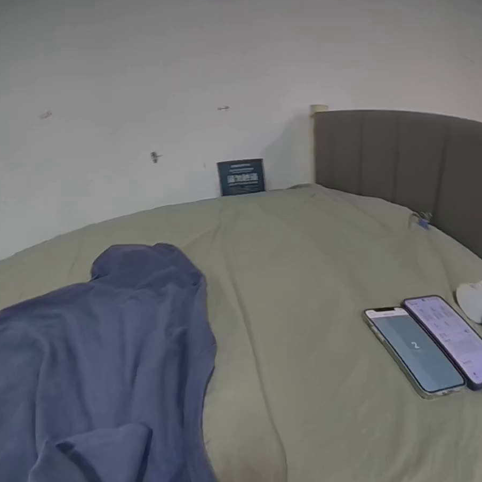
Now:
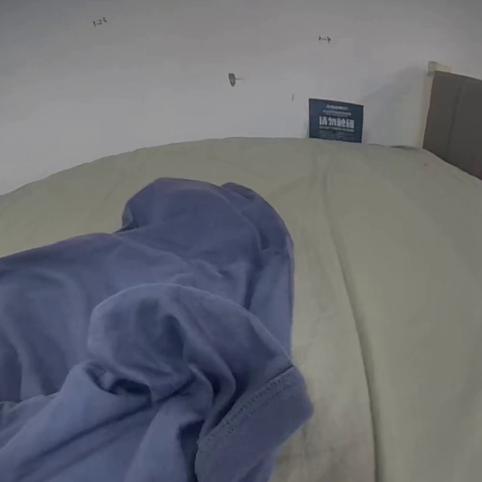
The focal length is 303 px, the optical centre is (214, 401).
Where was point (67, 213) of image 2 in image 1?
[44, 277]
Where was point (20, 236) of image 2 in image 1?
[10, 297]
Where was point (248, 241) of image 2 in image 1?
[173, 273]
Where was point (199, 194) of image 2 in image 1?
[139, 252]
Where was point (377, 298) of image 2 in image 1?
[254, 290]
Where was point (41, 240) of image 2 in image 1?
[29, 297]
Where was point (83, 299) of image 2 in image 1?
[75, 320]
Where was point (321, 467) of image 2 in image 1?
[222, 369]
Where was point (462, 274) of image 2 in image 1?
[320, 264]
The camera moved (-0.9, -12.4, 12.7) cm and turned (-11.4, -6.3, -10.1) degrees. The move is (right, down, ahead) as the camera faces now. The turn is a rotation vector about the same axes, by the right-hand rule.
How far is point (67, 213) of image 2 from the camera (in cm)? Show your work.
Match in image 1: (44, 277)
Lens distortion: too large to triangulate
Estimated depth ~ 38.9 cm
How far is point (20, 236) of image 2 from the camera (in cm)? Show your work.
Match in image 1: (10, 297)
Lens distortion: too large to triangulate
Estimated depth ~ 37.4 cm
